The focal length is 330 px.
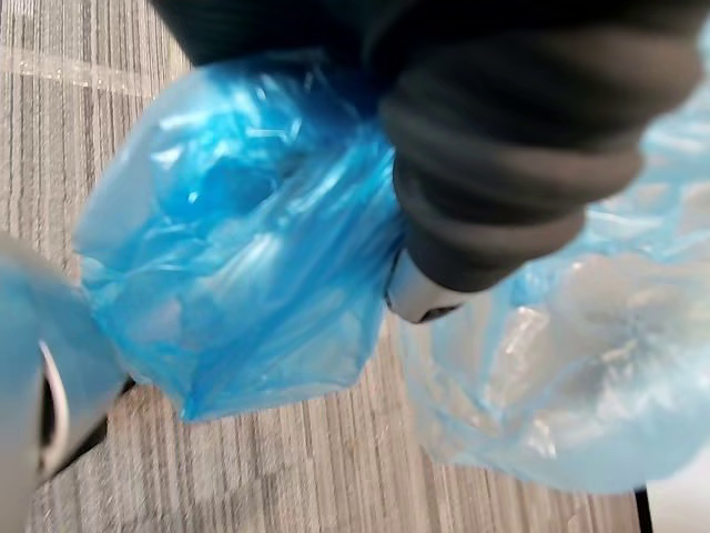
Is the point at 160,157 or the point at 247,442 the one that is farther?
the point at 247,442

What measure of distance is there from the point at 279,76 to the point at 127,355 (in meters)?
0.097

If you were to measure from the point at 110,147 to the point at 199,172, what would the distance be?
1.900ft

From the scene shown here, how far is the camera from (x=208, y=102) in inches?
3.33

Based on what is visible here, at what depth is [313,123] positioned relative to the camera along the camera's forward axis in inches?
3.51

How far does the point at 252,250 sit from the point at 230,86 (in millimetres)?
41

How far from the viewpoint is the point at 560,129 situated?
0.163 ft

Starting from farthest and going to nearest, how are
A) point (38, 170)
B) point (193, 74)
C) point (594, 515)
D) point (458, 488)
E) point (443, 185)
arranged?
point (594, 515) > point (458, 488) > point (38, 170) > point (193, 74) > point (443, 185)

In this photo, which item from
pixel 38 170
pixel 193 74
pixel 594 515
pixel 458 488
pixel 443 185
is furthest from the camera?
pixel 594 515

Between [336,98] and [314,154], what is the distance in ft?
0.050

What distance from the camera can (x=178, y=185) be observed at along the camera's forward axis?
0.092 metres

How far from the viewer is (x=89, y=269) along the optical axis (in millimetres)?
100

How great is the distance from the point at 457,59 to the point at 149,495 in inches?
25.23

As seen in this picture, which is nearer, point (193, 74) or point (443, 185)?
point (443, 185)

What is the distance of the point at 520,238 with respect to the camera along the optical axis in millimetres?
63

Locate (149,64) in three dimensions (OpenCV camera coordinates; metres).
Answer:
(-0.366, -0.358, 0.570)

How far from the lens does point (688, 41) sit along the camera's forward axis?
0.139ft

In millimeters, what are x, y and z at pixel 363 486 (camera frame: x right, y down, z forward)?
(-3, 434, 693)

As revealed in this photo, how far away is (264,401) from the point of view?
12.5 centimetres

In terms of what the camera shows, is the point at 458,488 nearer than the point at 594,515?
Yes

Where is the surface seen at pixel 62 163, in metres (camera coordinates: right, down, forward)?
(-0.436, -0.162, 0.482)

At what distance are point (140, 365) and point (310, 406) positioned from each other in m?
0.588

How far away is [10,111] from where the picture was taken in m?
0.456
